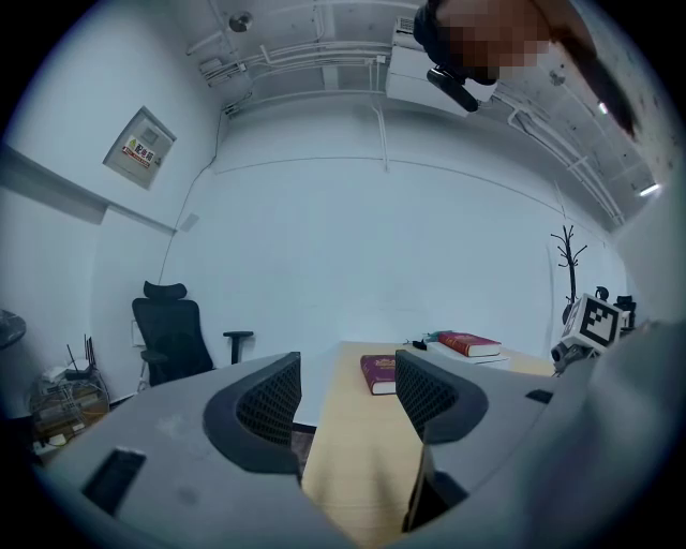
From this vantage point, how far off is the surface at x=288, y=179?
Approximately 110.8 cm.
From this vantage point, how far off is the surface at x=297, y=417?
Approximately 87.8 cm.
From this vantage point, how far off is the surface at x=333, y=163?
Approximately 111.6 cm.
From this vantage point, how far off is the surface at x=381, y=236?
Approximately 102.8 cm.
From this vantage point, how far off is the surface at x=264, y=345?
Approximately 95.4 cm.
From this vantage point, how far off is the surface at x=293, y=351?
Approximately 94.5 cm.
